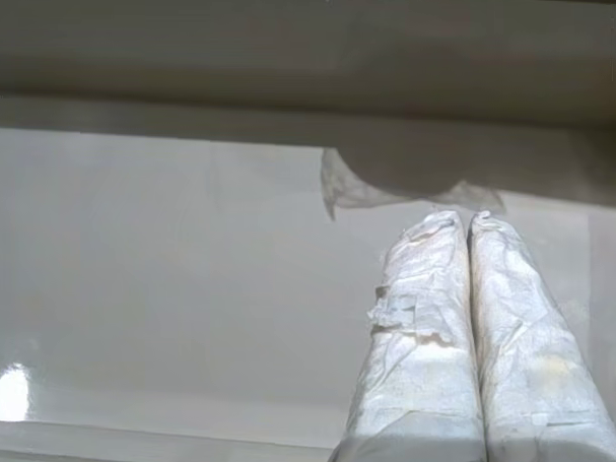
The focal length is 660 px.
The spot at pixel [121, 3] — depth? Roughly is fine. 0.41 metres
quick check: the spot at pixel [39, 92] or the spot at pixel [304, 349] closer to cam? the spot at pixel [304, 349]
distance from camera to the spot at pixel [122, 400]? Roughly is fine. 0.47 metres
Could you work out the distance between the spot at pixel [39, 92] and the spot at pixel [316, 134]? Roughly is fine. 0.22 metres
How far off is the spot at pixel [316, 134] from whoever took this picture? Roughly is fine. 0.51 metres
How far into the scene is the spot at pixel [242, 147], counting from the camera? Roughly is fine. 0.51 metres
